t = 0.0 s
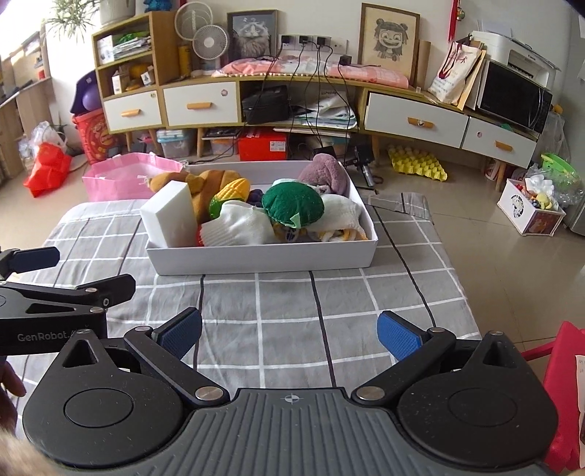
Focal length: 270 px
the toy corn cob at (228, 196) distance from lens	32.7 centimeters
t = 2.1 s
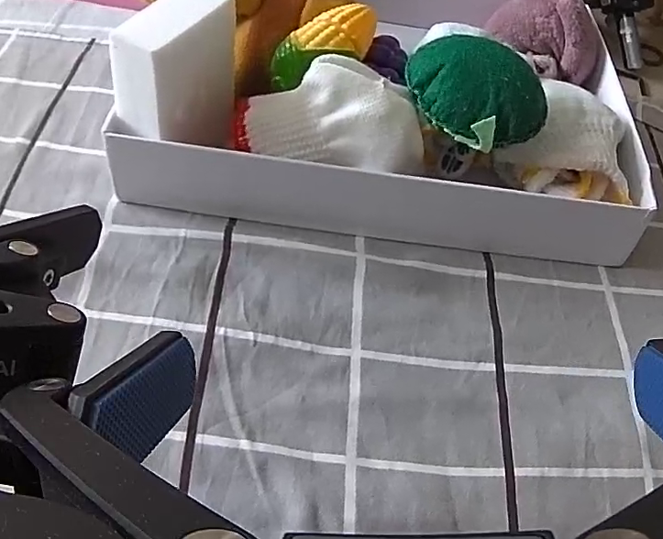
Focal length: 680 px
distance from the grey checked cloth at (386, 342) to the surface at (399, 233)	5.9 centimeters
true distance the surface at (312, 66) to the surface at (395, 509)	20.1 centimeters
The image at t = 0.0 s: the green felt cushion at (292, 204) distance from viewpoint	29.9 centimeters
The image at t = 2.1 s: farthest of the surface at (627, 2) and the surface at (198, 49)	The surface at (627, 2)
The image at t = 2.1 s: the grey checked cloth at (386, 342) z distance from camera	30.9 centimeters
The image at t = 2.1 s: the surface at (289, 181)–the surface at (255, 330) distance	7.1 centimeters
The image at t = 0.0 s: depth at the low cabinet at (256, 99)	103.4 centimeters
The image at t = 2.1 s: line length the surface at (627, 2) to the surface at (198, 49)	91.1 centimeters
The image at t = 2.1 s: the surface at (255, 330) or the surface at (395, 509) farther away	The surface at (255, 330)
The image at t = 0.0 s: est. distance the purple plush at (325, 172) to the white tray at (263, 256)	18.6 centimeters
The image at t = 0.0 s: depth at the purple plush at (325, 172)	40.8 centimeters
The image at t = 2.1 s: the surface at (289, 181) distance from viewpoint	31.6 centimeters
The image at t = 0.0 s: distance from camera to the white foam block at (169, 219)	28.4 centimeters
